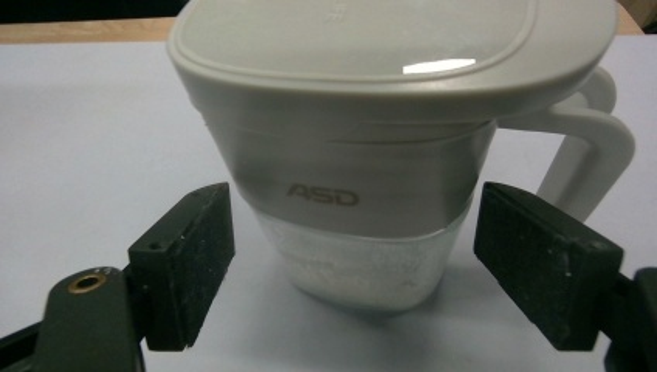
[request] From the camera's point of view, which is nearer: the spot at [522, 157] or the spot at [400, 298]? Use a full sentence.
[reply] In the depth comparison of the spot at [522, 157] and the spot at [400, 298], the closer one is the spot at [400, 298].
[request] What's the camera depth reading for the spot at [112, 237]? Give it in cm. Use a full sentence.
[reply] The image puts the spot at [112, 237] at a depth of 18.0 centimetres.
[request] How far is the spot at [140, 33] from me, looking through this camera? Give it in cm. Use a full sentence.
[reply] Along the camera's viewing axis, the spot at [140, 33] is 36.6 centimetres out.
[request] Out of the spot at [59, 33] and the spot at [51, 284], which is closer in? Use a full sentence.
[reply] Of the spot at [59, 33] and the spot at [51, 284], the shallower in depth is the spot at [51, 284].
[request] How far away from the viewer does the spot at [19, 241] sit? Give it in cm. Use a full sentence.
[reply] Looking through the camera, the spot at [19, 241] is about 18.6 centimetres away.
